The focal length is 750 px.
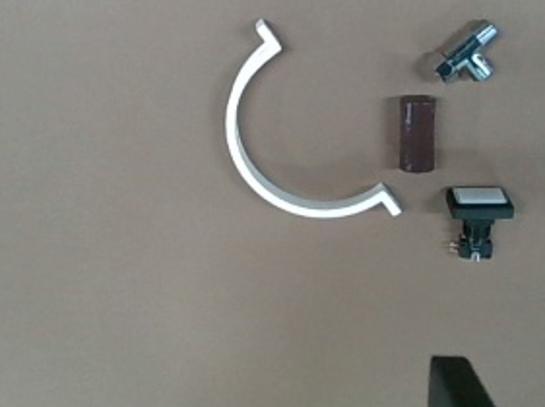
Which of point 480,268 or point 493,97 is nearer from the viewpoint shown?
point 493,97

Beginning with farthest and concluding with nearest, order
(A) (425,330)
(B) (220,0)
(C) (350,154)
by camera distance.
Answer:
(A) (425,330) > (C) (350,154) > (B) (220,0)

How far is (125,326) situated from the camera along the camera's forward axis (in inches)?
28.34

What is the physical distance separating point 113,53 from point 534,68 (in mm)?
354

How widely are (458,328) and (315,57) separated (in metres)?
0.284

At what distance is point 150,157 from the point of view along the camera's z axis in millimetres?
661

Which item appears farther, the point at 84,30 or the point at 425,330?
the point at 425,330

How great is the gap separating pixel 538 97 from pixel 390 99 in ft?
0.404

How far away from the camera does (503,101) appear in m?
0.633

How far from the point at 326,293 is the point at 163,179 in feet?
0.594

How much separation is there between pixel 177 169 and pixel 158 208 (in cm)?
4.1

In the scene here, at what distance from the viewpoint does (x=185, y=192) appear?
2.200ft

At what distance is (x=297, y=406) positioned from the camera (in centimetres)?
74.3

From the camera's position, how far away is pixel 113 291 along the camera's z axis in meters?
0.707

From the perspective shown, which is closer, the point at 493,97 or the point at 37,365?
the point at 493,97

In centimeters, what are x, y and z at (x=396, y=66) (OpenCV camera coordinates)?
(10.4, -11.5, 62.5)

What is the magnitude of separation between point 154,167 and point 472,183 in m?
0.278

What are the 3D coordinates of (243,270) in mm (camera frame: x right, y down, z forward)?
(-27, 59, 695)

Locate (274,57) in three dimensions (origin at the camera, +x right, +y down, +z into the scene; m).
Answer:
(0.001, -0.124, 0.624)

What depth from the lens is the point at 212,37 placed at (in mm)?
621

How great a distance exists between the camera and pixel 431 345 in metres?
0.715

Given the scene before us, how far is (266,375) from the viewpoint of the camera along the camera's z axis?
732mm

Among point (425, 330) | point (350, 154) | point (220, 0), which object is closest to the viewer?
point (220, 0)
